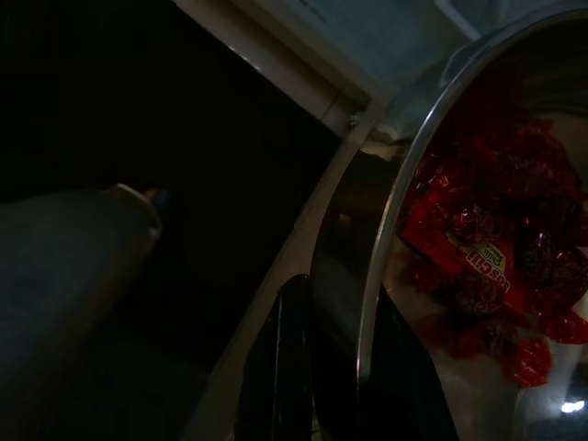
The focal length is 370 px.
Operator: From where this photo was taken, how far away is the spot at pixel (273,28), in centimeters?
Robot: Approximately 55.1 cm.
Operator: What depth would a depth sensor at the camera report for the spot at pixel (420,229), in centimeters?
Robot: Looks like 13.5 cm.
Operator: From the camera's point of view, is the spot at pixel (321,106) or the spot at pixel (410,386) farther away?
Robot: I think the spot at pixel (321,106).
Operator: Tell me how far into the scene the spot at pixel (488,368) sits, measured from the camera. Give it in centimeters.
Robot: It's roughly 15.0 cm from the lens.
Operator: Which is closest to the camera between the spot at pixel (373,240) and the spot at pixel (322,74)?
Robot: Should be the spot at pixel (373,240).
